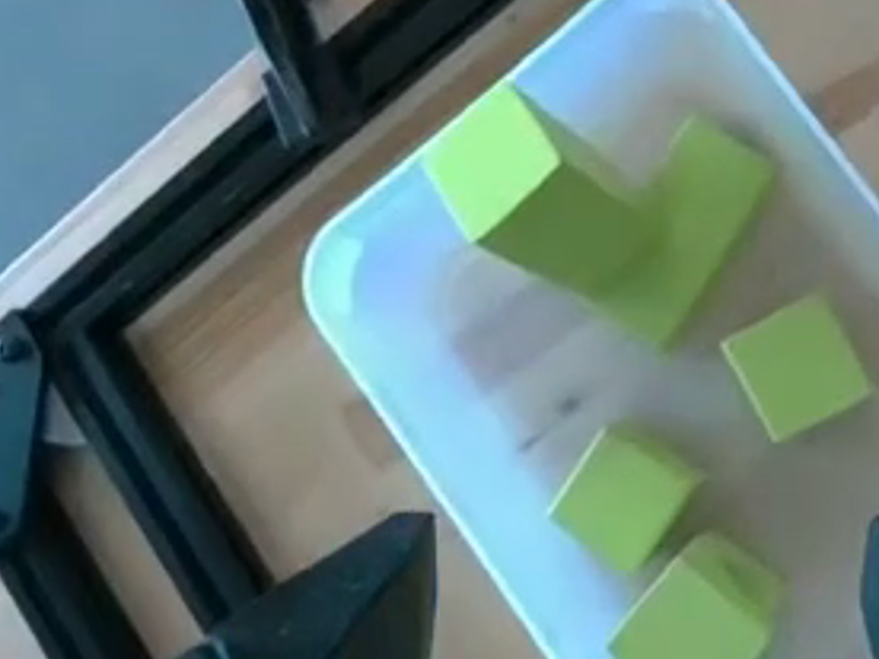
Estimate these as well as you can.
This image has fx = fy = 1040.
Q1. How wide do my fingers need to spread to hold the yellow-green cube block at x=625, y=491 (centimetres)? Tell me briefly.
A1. 3.0 centimetres

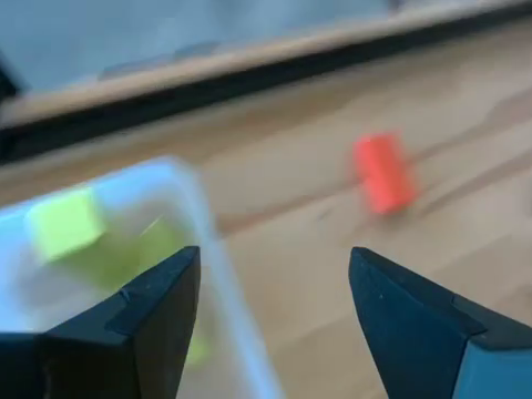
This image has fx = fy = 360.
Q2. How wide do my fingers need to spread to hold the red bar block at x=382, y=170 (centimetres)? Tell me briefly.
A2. 3.7 centimetres

